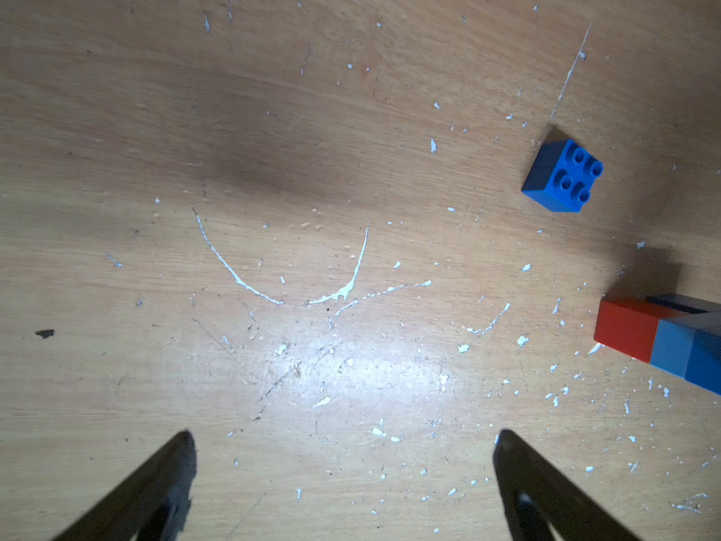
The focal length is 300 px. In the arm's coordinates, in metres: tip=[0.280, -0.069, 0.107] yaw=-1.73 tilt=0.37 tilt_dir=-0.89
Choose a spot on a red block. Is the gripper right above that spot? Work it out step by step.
Red block: pixel (628, 319)
Spot straight below the gripper: (292, 323)
Gap right in the image ≈ 0.248 m
Gap up in the image ≈ -0.011 m
Image right, in the arm's axes = (cos(yaw), sin(yaw)) = (cos(-1.73), sin(-1.73)) = (-0.159, -0.987)
Image up, in the arm's axes = (-sin(yaw), cos(yaw)) = (0.987, -0.159)
Move = gap right × image right + gap up × image up = 0.248 × (-0.159, -0.987) + (-0.011) × (0.987, -0.159) = (-0.050, -0.243) m
New position = tip + move = (0.280, -0.069) + (-0.050, -0.243) = (0.230, -0.312) m
Distance to move = √((-0.050)² + (-0.243)²) = 0.248 m
Lined up (within 0.02 m)? 0.248 ≥ 0.02, so no
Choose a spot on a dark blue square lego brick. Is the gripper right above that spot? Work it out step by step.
Dark blue square lego brick: pixel (564, 174)
Spot straight below the gripper: (292, 323)
Gap right in the image ≈ 0.165 m
Gap up in the image ≈ 0.086 m
Image right, in the arm's axes = (cos(yaw), sin(yaw)) = (cos(-1.73), sin(-1.73)) = (-0.159, -0.987)
Image up, in the arm's axes = (-sin(yaw), cos(yaw)) = (0.987, -0.159)
Move = gap right × image right + gap up × image up = 0.165 × (-0.159, -0.987) + 0.086 × (0.987, -0.159) = (0.059, -0.177) m
New position = tip + move = (0.280, -0.069) + (0.059, -0.177) = (0.339, -0.246) m
Distance to move = √(0.059² + (-0.177)²) = 0.187 m
Lined up (within 0.02 m)? 0.187 ≥ 0.02, so no
